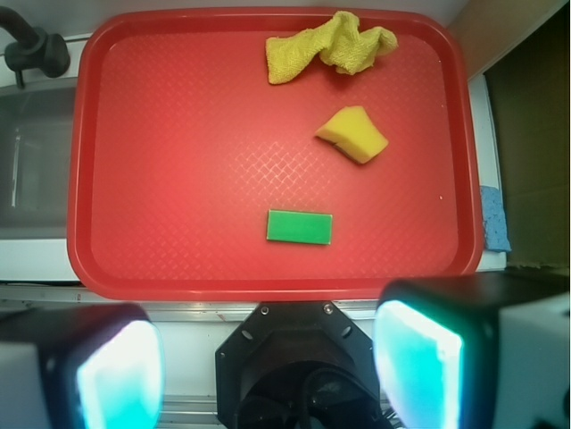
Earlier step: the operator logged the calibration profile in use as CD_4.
- Is the tray @ (161, 179) more distant from the camera than 200 millimetres?
= yep
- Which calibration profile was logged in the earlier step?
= The calibration profile logged was CD_4.
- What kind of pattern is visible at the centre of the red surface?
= A raised crosshatch pattern.
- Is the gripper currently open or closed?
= It is open.
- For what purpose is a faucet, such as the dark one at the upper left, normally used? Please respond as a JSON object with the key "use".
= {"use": "dispensing water"}
